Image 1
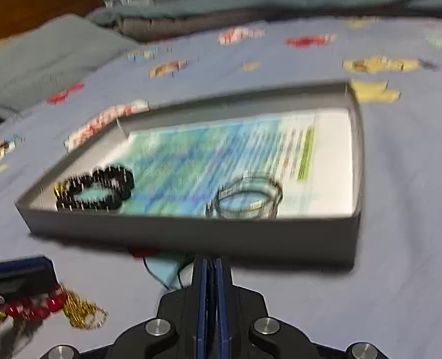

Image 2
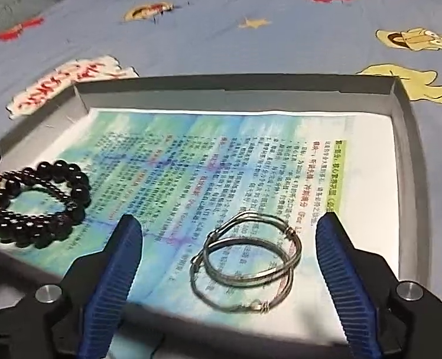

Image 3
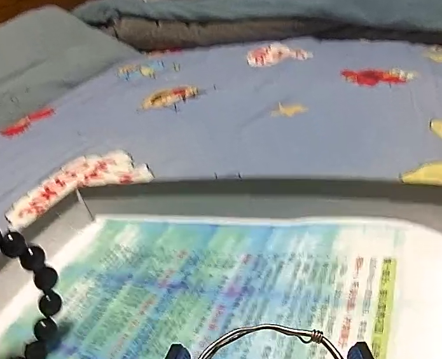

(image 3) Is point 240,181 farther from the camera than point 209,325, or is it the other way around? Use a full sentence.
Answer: Of the two, point 240,181 and point 209,325, the farther is point 240,181.
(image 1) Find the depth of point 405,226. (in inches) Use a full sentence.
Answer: The distance from the camera to point 405,226 comes out to 6.1 in.
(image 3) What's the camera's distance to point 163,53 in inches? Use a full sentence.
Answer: The picture puts point 163,53 at a depth of 43.9 in.
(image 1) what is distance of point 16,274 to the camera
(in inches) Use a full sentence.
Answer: The camera is separated from point 16,274 by 6.0 in.
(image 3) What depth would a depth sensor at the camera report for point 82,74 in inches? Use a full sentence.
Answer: Point 82,74 is at a depth of 38.9 in.
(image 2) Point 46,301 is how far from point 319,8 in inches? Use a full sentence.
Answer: Measured point to point, point 319,8 and point 46,301 are 22.3 in apart.
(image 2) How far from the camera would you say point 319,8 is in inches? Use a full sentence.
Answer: The picture puts point 319,8 at a depth of 20.3 in.
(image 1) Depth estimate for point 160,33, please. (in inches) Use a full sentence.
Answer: The depth of point 160,33 is 46.0 in.
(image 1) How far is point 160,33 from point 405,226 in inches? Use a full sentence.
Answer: A string stretched from point 160,33 to point 405,226 would measure 49.2 in.
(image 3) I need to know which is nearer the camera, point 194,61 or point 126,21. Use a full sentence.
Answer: Looking at point 194,61 and point 126,21, the camera sits closer to point 194,61.
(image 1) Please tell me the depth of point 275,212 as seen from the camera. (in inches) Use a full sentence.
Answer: The depth at point 275,212 is 7.8 in.
